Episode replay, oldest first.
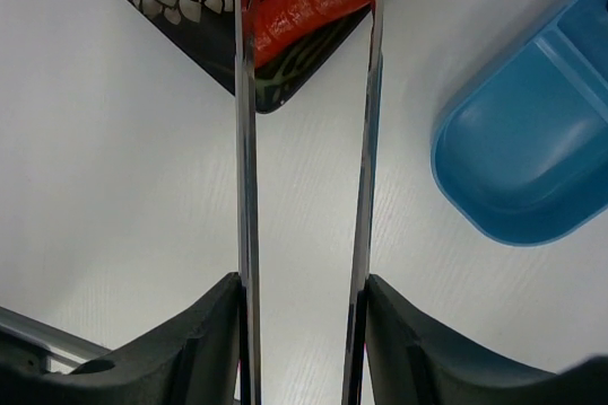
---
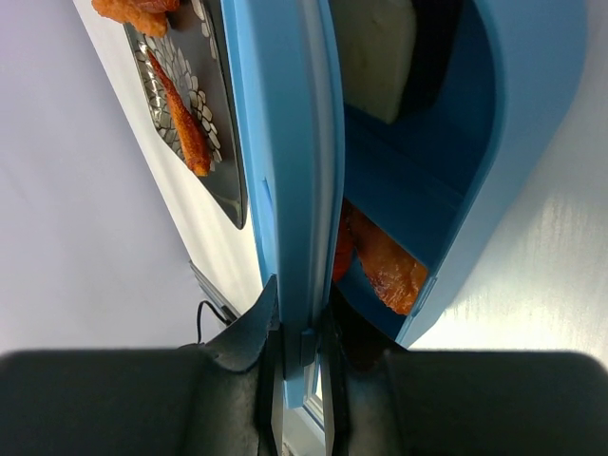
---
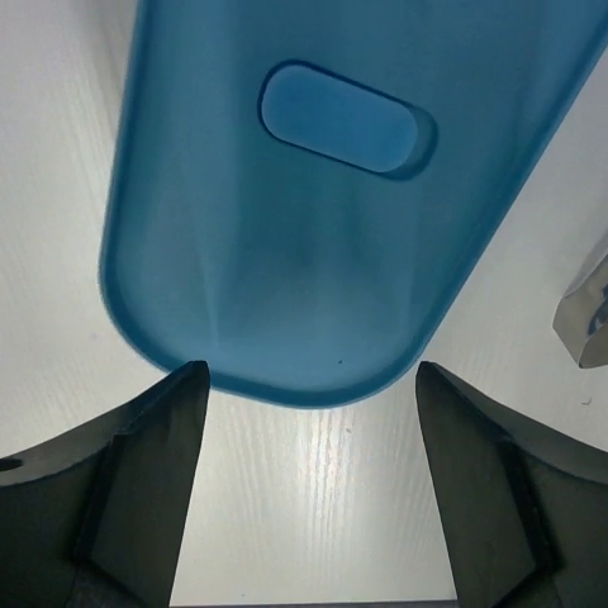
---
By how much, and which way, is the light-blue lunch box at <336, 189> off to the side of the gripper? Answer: It comes to 0.7 centimetres to the right.
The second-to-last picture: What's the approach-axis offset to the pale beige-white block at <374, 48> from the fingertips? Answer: 3.3 centimetres along the approach axis.
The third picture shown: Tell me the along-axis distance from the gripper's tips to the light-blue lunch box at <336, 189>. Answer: The light-blue lunch box at <336, 189>: 2.9 centimetres.
